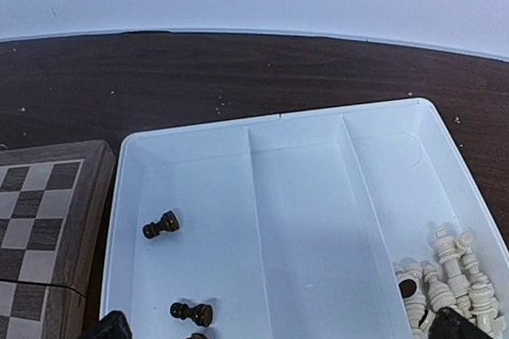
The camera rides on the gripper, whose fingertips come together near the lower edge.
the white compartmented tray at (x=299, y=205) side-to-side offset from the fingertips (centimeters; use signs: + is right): 1.6
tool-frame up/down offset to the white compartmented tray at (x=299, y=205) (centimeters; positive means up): -6.8
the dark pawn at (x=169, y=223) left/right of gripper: left
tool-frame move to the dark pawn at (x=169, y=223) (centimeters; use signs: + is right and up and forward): -8.3, -7.2, 15.0
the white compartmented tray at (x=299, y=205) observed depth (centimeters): 27.7
